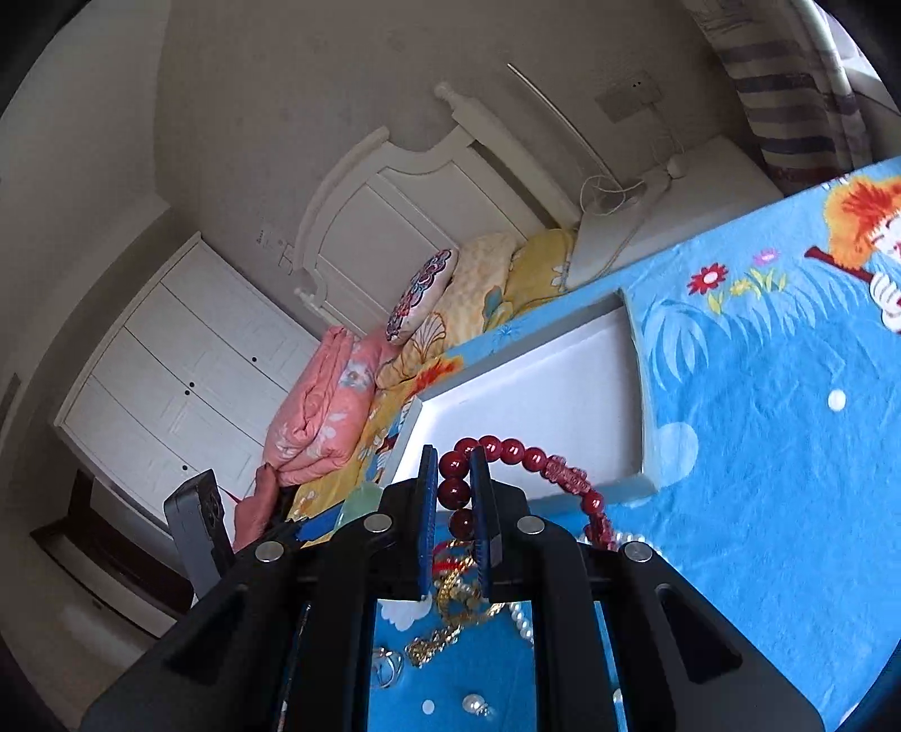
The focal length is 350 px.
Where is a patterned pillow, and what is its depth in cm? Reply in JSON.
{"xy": [429, 283], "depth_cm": 103.4}
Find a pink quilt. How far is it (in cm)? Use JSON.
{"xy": [314, 433], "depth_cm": 110.3}
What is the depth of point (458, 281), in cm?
102.3
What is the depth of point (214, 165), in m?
1.308
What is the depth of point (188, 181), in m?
1.459
